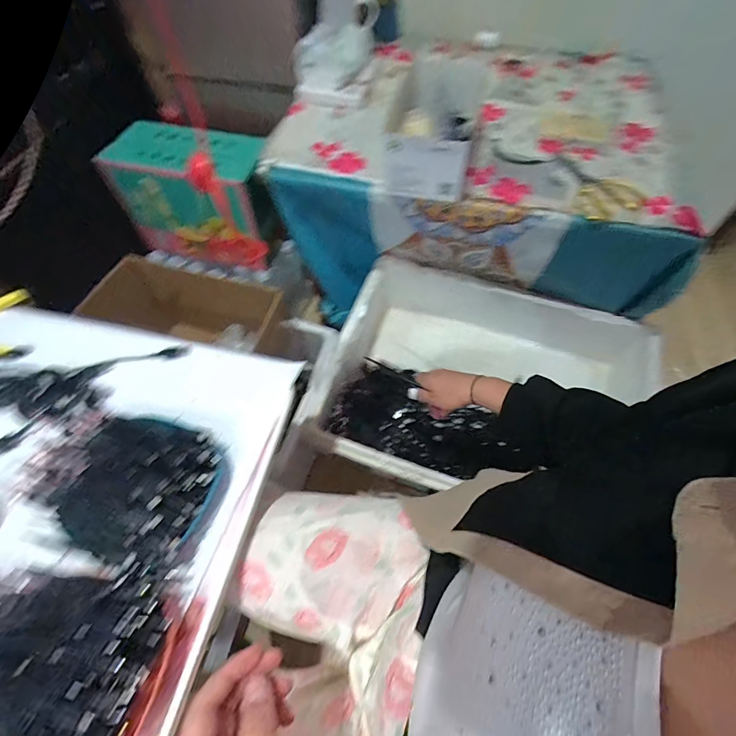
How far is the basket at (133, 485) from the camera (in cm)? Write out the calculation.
Opposite edges: (22, 464), (214, 513)
Real span ≈ 19.7 cm
Span in the image = √((214 − 22)² + (513 − 464)²) = 198 px
Focal length ≈ 390 px
Distance = focal length × real span / span in the image = 390 × 19.7 / 198 = 38.8 cm
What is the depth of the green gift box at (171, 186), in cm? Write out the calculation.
Opposite edges: (94, 159), (259, 158)
Real span ≈ 39.0 cm
Span in the image = √((259 − 94)² + (159 − 158)²) = 165 px
Distance = focal length × real span / span in the image = 390 × 39.0 / 165 = 92.2 cm
